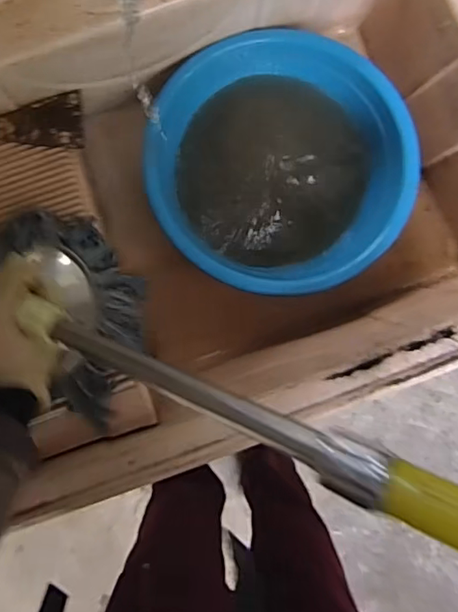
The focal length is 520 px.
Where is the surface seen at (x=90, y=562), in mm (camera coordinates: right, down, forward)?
(-329, 573, 1318)

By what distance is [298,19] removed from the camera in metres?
0.669

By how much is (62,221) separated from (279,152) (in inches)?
12.52

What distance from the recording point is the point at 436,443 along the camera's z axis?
140.1 centimetres

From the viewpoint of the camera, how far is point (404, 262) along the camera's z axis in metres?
0.787

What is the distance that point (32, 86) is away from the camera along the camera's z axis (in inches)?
22.43

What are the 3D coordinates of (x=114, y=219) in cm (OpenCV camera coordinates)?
(-18.2, -13.7, 79.7)

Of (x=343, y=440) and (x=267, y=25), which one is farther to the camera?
(x=267, y=25)

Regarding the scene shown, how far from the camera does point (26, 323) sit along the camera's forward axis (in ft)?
1.620

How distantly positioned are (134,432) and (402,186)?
438 millimetres

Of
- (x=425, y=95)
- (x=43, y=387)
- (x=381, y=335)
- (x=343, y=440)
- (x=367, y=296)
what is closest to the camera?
(x=343, y=440)

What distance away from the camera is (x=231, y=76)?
66.1 cm

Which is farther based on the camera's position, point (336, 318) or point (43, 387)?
point (336, 318)

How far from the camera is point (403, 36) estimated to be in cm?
66.3

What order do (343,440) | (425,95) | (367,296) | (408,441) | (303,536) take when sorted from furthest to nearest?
(408,441) > (303,536) > (367,296) > (425,95) > (343,440)

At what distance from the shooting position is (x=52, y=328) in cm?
47.9

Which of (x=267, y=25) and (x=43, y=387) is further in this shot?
(x=267, y=25)

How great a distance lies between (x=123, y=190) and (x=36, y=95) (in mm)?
224

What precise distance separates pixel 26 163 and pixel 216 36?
11.99 inches

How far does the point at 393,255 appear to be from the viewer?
0.785 metres

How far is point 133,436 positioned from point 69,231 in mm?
234

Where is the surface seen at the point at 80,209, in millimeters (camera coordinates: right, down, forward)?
(-185, -120, 619)

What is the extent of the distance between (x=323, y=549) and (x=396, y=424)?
0.557m
